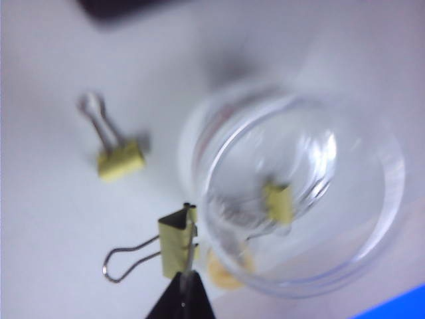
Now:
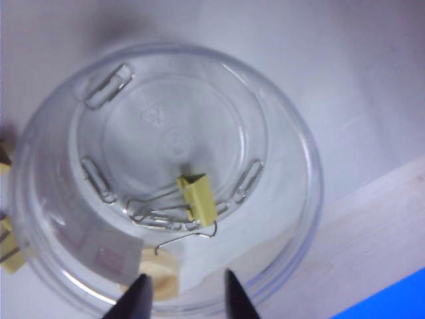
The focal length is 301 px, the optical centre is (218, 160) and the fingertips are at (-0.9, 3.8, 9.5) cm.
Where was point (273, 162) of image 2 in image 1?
[332, 183]
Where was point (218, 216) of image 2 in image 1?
[292, 218]
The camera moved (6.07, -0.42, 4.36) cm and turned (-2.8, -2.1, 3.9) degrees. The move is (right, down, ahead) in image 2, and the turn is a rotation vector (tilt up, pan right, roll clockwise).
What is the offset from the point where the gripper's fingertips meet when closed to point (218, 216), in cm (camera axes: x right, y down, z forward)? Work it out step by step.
Same point in image 1: (292, 218)
Lens distortion: small
Corrected for the turn = (292, 218) rotated by (2.8, 2.1, -3.9) degrees = (306, 198)
Disparity in x = 306 − 218 = 88 px
Pixels from centre = 306 − 218 = 88 px
Depth = (focal length × move right − pixels from centre × move ahead) ÷ disparity = (301 × 6.07 − 88 × 4.36) ÷ 88 = (1827.07 − 383.68) ÷ 88 = 1443.39 ÷ 88 = 16.4 cm
Right of the camera = (x − centre x) × depth ÷ focal length = (218 − 218) × 16.4 ÷ 301 = 0.0 cm
Down from the camera = (y − centre y) × depth ÷ focal length = (216 − 160) × 16.4 ÷ 301 = 3.1 cm
Offset = (right, down, depth) − fingertips = (0.0, 3.1, 16.4) − (-0.9, 3.8, 9.5) = (0.9, -0.7, 6.9) cm
Is that point where the fingertips would close? no
